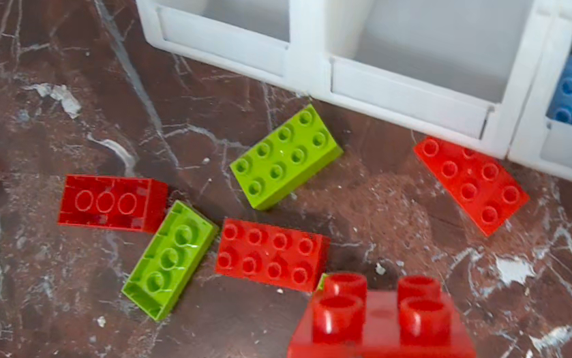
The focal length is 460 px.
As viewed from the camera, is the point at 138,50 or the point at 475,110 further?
the point at 138,50

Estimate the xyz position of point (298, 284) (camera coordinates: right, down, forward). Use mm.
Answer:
(10, 57, 274)

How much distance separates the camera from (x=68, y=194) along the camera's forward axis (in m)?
0.338

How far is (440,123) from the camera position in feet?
0.798

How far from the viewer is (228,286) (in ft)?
1.018

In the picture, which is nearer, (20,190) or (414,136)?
(414,136)

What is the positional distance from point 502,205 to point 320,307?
193 millimetres

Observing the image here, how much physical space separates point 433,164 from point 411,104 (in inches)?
1.42

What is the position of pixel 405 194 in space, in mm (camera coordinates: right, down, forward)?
(75, 9, 278)

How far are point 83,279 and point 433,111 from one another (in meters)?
0.259

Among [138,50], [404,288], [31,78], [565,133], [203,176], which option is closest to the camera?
[404,288]

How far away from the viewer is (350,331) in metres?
0.081

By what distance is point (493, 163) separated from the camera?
0.786 feet

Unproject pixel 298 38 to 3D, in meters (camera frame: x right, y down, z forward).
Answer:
(0.009, -0.074, 0.258)

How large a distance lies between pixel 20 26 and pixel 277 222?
0.269 m

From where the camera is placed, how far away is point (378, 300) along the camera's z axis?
0.096m

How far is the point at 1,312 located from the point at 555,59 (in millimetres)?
386

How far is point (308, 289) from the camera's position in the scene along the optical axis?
272 millimetres

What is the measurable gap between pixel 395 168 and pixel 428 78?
58 mm

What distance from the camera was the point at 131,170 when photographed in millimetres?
351

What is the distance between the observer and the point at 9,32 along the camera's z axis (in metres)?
0.413

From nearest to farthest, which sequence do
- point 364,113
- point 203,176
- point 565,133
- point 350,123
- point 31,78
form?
point 565,133, point 364,113, point 350,123, point 203,176, point 31,78

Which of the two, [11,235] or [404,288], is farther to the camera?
[11,235]
